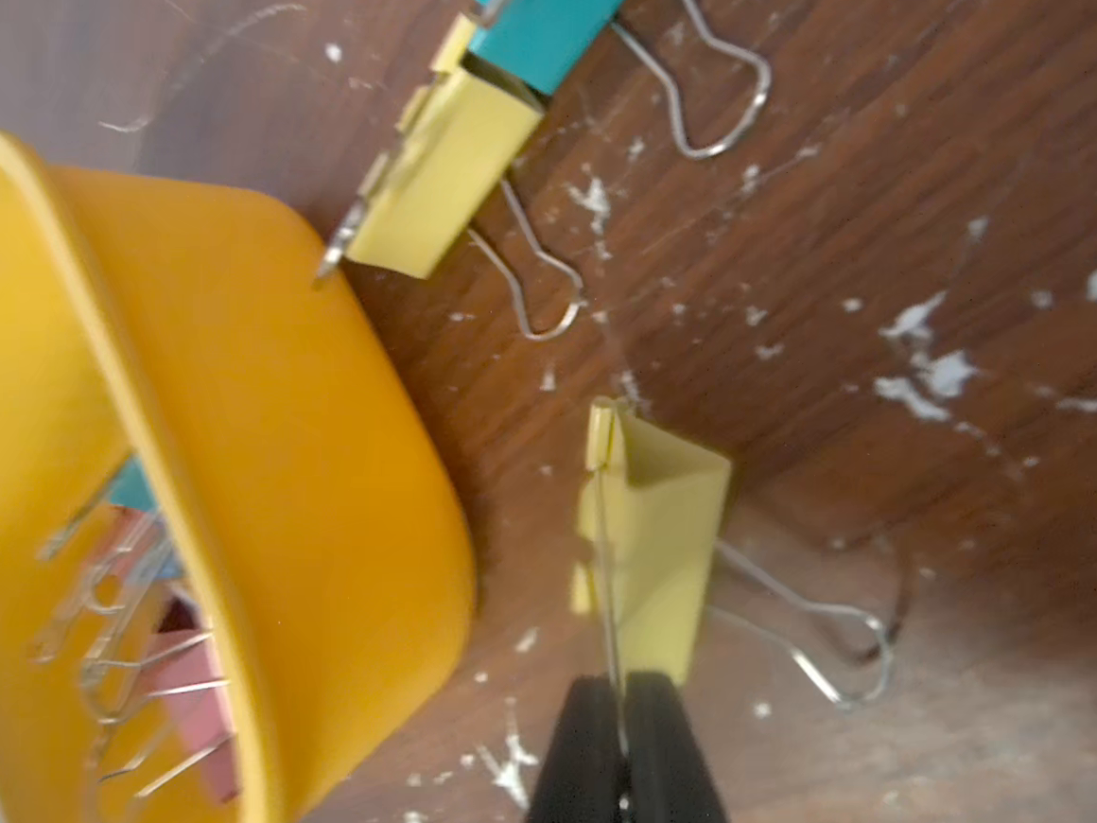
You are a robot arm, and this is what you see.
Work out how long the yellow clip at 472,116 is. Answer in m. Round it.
Probably 0.05 m.
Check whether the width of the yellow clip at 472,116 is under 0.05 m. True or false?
true
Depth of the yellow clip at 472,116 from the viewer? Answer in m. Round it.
Roughly 0.13 m from the viewpoint.
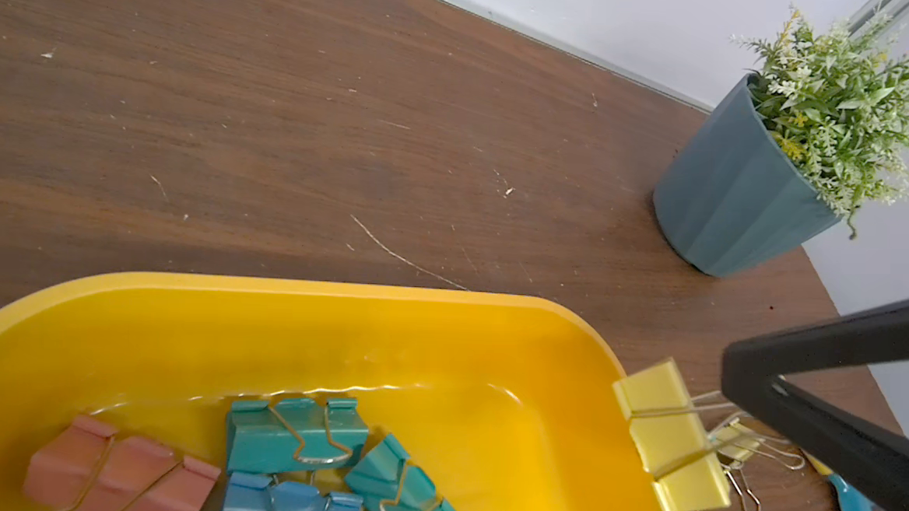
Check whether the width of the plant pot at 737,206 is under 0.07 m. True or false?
false
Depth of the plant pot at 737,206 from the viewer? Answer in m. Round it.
Roughly 0.41 m from the viewpoint.
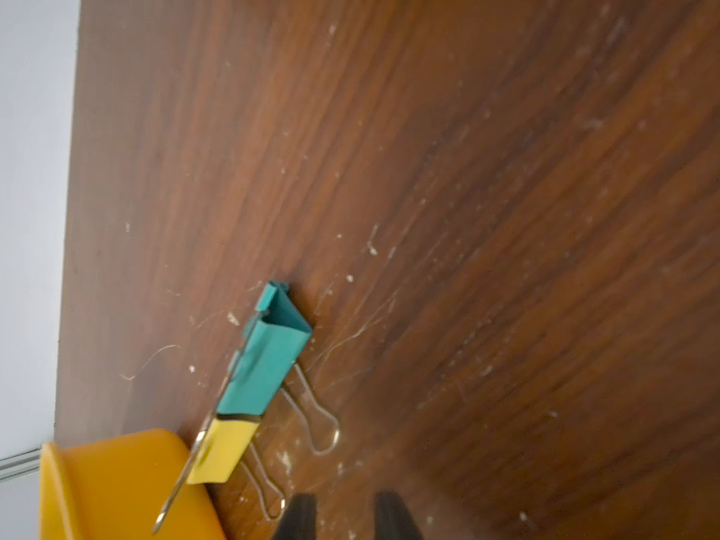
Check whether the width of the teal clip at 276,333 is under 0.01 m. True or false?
false
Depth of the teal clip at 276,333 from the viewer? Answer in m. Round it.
Roughly 0.13 m from the viewpoint.
